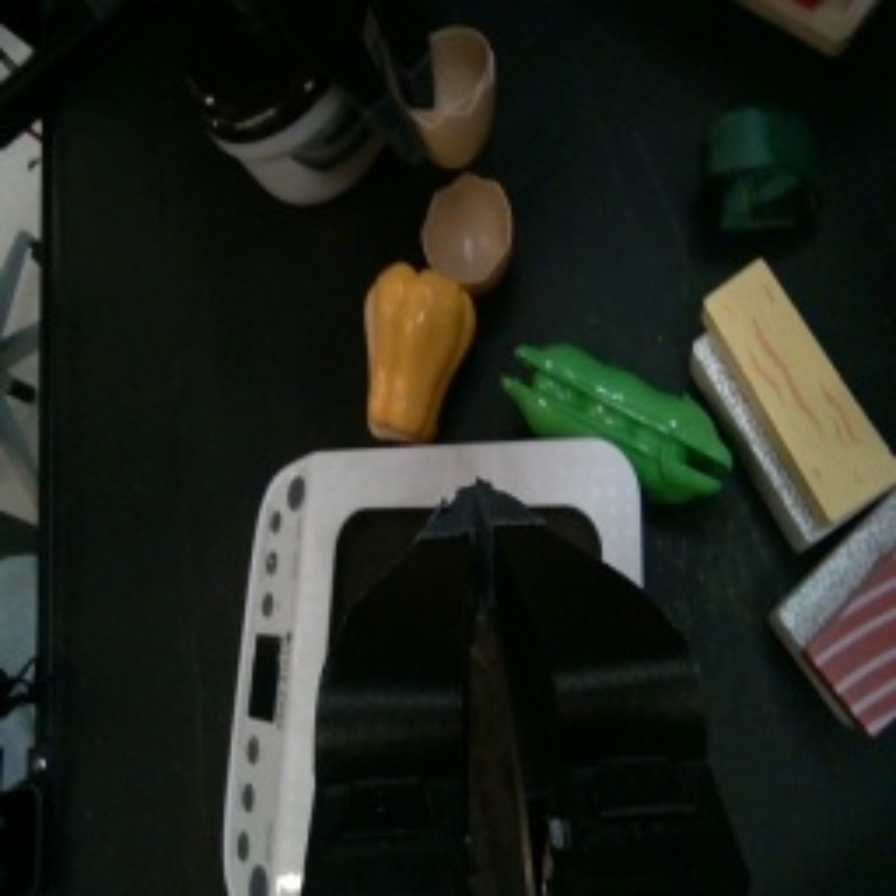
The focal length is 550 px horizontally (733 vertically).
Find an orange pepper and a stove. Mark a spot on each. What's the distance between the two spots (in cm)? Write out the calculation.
Orange pepper: at (418, 348), depth ~ 24.9 cm
Stove: at (302, 565), depth ~ 26.2 cm
Gap across the image ~ 9.4 cm
Depth gap = 26.2 - 24.9 = 1.3 cm
Total distance = sqrt(gap across the image**2 + depth gap**2) = sqrt(9.4**2 + 1.3**2) = 9.5 cm
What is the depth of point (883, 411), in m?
0.213
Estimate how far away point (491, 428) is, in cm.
26.4
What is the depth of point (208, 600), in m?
0.307
